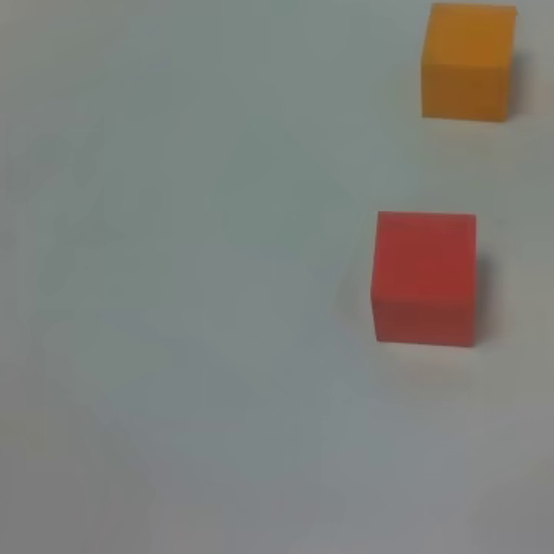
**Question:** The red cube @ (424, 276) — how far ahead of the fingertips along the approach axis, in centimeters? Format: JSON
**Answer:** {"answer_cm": 22.2}

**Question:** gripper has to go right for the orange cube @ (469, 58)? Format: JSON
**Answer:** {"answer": true}

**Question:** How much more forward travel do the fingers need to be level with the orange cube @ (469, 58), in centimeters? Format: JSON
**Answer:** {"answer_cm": 31.6}

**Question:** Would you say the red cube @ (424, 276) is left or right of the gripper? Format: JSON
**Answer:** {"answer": "right"}

